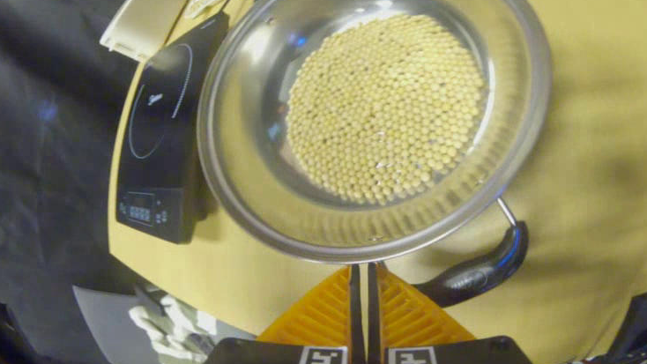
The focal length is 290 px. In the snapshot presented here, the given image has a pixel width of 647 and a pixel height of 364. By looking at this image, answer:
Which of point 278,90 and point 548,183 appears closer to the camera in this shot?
point 548,183

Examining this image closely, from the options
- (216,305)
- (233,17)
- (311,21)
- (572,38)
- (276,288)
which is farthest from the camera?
(233,17)

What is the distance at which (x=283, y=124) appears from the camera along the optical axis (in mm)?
280

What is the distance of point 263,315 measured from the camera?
0.30 meters

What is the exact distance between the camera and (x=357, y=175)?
0.769ft

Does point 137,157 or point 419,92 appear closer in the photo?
point 419,92

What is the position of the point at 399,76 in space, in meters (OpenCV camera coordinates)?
(0.064, -0.103, 0.221)

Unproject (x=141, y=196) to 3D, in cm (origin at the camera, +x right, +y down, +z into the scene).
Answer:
(-27.7, 3.1, 36.3)

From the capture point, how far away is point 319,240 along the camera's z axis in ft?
0.63

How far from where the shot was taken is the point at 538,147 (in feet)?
0.54

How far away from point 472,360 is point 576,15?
1.026 feet

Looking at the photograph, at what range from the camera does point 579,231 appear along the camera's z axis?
140 millimetres

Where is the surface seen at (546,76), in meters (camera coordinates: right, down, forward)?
(0.119, -0.063, 0.107)

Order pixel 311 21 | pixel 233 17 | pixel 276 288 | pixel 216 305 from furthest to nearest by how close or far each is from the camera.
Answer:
pixel 233 17, pixel 216 305, pixel 276 288, pixel 311 21

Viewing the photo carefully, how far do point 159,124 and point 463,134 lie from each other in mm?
386

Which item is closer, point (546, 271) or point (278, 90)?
point (546, 271)

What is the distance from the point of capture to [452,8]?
0.18 m

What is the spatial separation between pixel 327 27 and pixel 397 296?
0.28 metres

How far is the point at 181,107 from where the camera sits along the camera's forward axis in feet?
1.07

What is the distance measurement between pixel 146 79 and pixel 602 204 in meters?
0.65

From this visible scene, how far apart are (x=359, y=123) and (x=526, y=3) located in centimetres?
17.5

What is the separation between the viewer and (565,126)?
151 millimetres

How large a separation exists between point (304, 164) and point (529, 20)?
22.7cm
